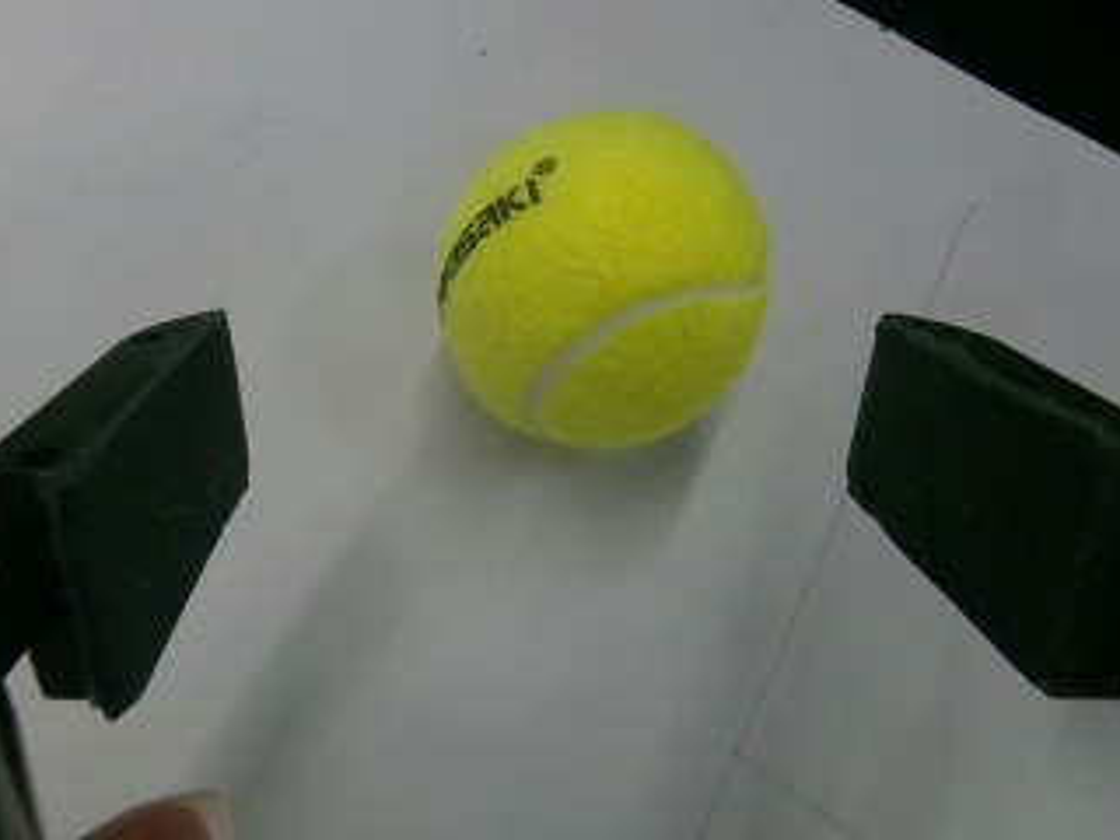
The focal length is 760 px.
Q: How much jaw opening does the yellow-green tennis ball at (x=607, y=236) require (meters)? Round it.
A: 0.06 m.
Q: Depth of the yellow-green tennis ball at (x=607, y=236) from the viewer (meters)? Round it.
A: 0.13 m.
